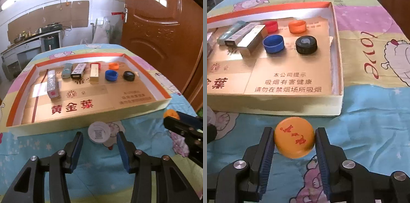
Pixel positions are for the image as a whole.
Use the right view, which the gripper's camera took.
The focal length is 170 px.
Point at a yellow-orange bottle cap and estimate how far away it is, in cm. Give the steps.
Location: (294, 137)
Opposite edges: (293, 116), (295, 158)
Size in pixels = √((295 - 293)² + (158 - 116)²) = 42 px
Actual size ≈ 3.1 cm
Depth = focal length × actual size / size in pixels = 170 × 3.1 / 42 = 12.5 cm
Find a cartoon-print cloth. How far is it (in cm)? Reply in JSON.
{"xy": [394, 114], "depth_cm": 15.2}
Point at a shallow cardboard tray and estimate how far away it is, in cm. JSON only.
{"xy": [244, 105], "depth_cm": 16.5}
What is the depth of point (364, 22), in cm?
28.9
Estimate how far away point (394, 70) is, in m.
0.195
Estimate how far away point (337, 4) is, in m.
0.358
